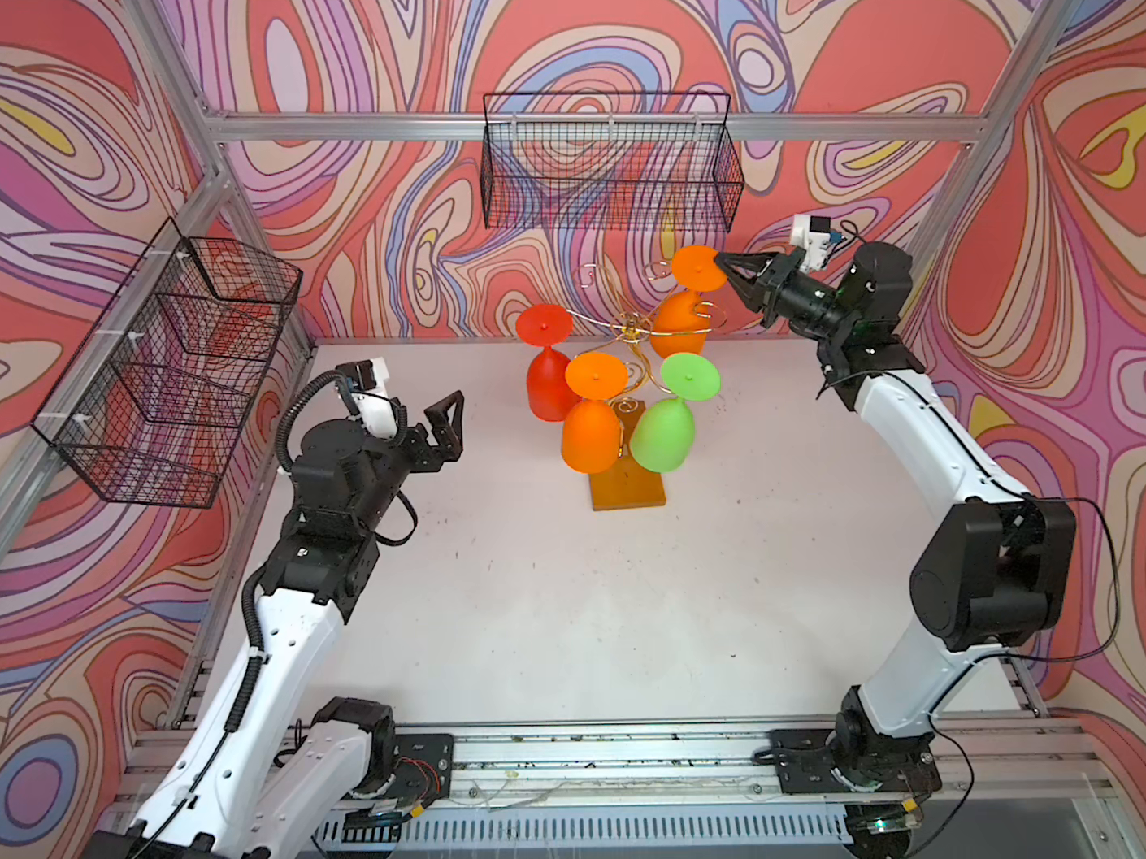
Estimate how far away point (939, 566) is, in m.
0.51
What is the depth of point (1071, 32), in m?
0.81
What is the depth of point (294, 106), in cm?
92.1
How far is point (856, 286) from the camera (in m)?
0.65
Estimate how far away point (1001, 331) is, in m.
0.92
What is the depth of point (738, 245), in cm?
113.5
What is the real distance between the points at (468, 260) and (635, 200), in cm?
33.0
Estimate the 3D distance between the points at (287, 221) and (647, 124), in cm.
64.2
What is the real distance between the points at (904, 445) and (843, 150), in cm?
63.7
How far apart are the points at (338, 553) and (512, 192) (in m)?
0.72
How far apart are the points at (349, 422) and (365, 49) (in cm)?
61.7
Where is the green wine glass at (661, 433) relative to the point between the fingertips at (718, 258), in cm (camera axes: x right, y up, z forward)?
-7.2, -23.2, 1.5
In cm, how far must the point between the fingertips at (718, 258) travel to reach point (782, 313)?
11.4
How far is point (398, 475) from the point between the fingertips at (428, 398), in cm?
13.4
